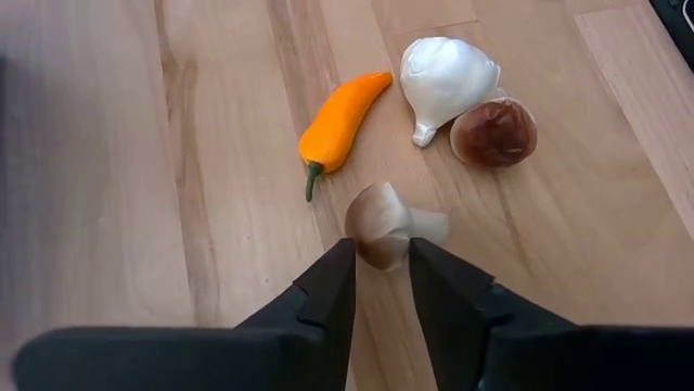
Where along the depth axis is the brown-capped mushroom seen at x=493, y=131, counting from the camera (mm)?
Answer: About 119 mm.
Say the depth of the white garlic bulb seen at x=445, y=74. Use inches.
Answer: About 4.6 in.
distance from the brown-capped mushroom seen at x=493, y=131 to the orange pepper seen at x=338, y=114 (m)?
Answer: About 0.054 m.
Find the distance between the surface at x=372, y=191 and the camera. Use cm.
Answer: About 11.7 cm.
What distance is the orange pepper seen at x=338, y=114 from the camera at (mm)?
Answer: About 128 mm.
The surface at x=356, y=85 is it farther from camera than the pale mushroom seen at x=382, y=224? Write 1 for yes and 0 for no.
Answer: 1
